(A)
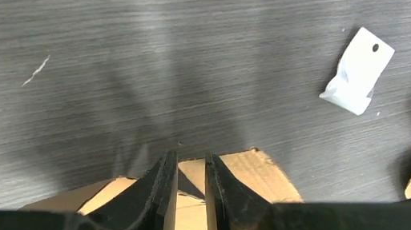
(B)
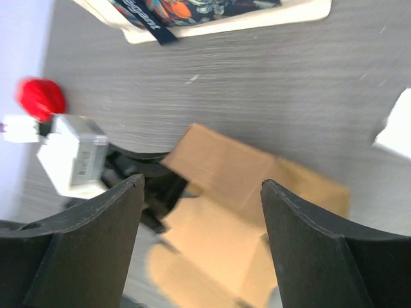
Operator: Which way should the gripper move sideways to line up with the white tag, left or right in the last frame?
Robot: left
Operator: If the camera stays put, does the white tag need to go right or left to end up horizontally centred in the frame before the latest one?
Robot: left
